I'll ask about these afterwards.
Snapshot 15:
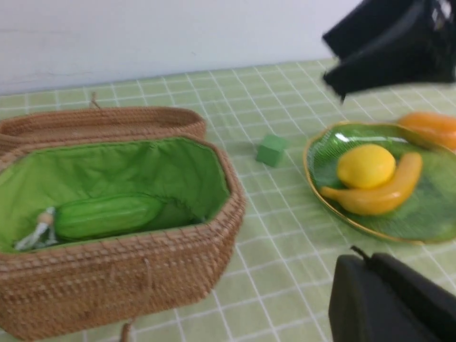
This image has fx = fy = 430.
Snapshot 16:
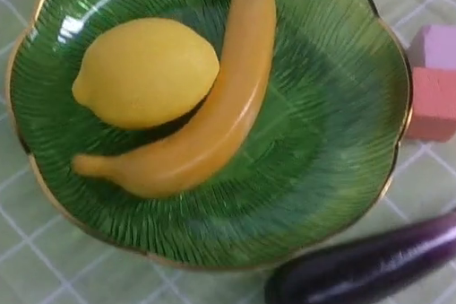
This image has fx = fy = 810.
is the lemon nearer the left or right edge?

left

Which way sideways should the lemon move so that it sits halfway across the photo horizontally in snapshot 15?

left

